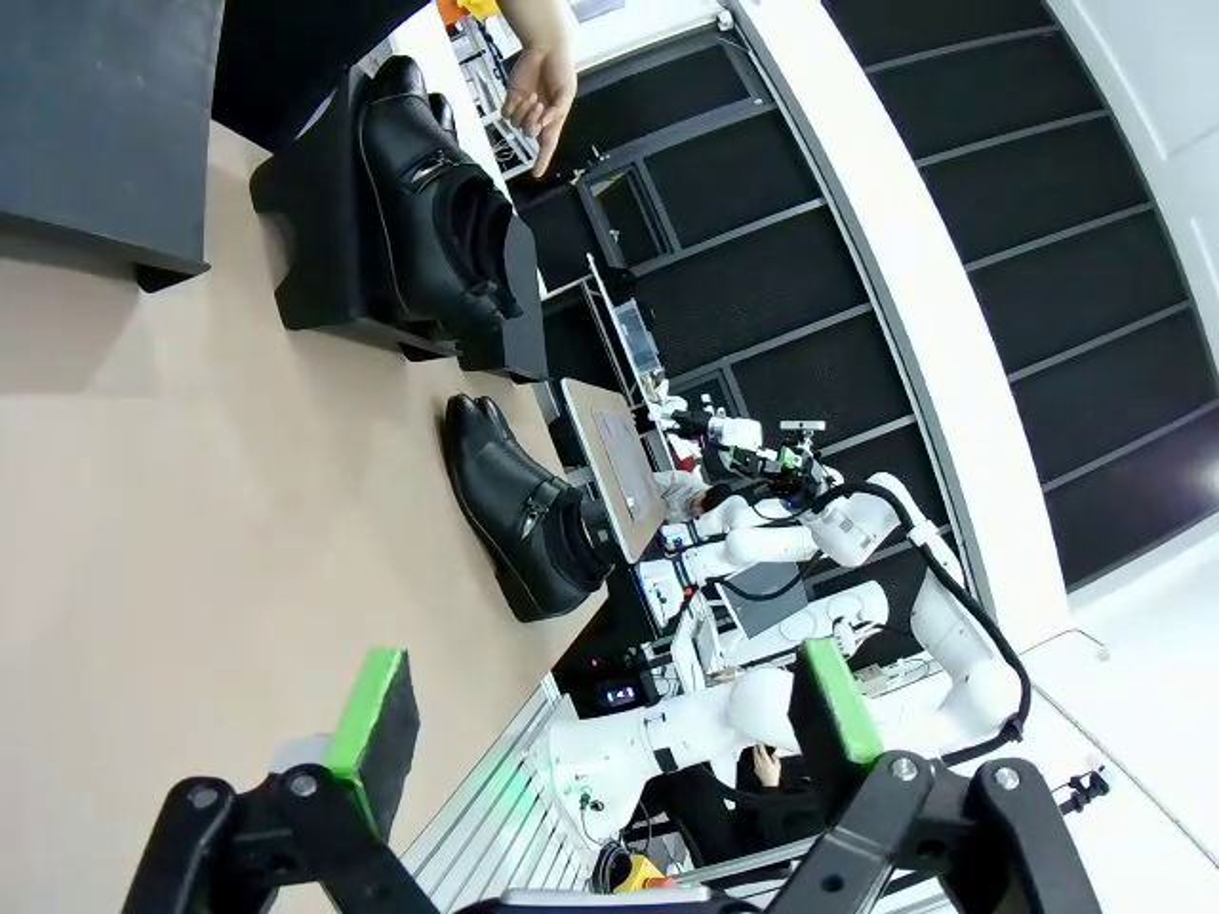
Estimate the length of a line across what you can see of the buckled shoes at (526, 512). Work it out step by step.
Actual size ≈ 25.7 cm
Edge pixels: (471, 401), (574, 607)
Apparent size = √((574 - 471)² + (607 - 401)²) = 230 px
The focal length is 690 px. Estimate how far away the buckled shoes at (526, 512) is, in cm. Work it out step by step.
Depth = focal length · actual size / apparent size = 690 · 25.7 / 230 = 77.1 cm
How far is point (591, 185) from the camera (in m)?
5.254
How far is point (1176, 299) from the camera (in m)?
3.695
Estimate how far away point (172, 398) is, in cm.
35.8
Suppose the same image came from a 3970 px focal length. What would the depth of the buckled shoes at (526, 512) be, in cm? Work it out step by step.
Depth = focal length · actual size / apparent size = 3970 · 25.7 / 230 = 443.6 cm
